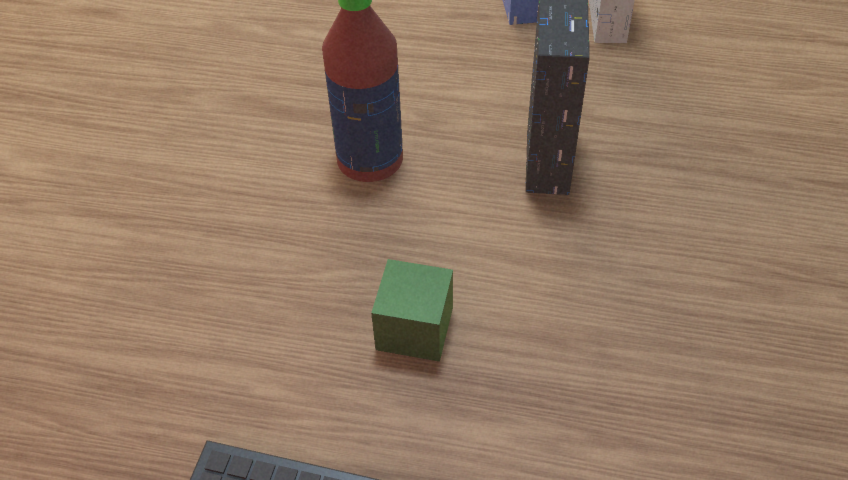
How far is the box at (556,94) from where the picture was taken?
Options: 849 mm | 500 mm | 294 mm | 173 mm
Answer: 849 mm
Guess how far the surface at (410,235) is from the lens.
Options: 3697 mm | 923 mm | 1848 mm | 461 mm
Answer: 923 mm
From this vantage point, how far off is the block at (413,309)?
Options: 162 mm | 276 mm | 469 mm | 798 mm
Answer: 798 mm
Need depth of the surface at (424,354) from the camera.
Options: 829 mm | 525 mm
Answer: 829 mm
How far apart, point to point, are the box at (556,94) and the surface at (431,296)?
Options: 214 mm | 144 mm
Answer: 214 mm
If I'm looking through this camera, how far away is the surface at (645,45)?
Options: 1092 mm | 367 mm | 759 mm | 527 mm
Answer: 1092 mm
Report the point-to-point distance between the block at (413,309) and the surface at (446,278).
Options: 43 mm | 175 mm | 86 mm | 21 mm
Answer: 43 mm
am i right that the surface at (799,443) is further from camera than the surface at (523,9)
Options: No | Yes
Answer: No
